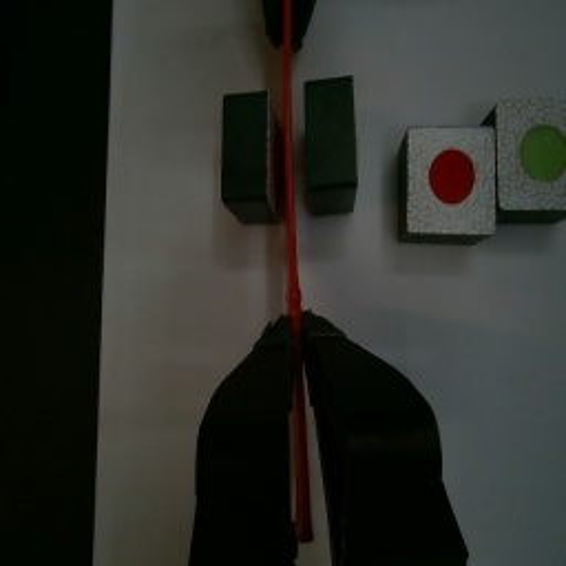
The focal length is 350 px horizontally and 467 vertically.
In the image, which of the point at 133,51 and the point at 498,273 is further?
the point at 133,51

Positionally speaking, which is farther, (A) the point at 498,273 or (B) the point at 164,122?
(B) the point at 164,122

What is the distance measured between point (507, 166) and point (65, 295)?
20.0cm

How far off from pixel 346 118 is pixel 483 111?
0.233 feet

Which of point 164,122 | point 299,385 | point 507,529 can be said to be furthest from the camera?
point 164,122

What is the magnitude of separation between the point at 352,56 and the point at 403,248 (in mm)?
70

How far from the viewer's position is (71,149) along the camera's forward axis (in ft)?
0.563

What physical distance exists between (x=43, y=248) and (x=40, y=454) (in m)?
0.075

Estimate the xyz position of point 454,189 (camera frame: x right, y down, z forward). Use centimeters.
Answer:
(6.5, -2.7, 13.3)

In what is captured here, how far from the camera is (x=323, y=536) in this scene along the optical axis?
147mm

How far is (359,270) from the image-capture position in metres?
0.153

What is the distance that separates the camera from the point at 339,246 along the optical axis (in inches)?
6.07

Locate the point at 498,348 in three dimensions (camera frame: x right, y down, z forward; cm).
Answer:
(9.0, 2.0, 14.4)

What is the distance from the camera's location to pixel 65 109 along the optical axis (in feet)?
0.568

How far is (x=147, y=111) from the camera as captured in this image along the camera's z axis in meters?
0.169

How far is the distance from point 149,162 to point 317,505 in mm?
142

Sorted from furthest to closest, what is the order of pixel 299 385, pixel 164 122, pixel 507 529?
pixel 164 122, pixel 507 529, pixel 299 385

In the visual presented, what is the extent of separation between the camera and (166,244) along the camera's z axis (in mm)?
164

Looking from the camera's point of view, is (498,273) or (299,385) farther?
(498,273)

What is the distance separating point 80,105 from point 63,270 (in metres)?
0.063

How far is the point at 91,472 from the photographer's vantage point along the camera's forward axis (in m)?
0.161

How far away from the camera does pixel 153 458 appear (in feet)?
0.522

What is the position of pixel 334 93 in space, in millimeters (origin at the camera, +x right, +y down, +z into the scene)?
(18, -52, 125)
